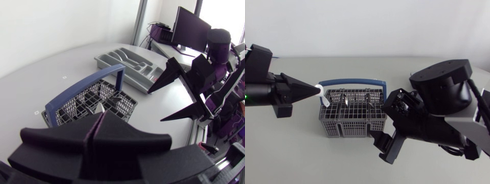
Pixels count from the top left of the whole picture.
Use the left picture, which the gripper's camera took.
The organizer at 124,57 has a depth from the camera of 28.9 inches.
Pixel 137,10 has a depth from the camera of 45.7 inches.
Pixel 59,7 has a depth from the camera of 18.9 inches.
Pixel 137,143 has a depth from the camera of 1.5 inches.
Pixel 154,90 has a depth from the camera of 10.3 inches.
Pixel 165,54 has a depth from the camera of 43.7 inches.
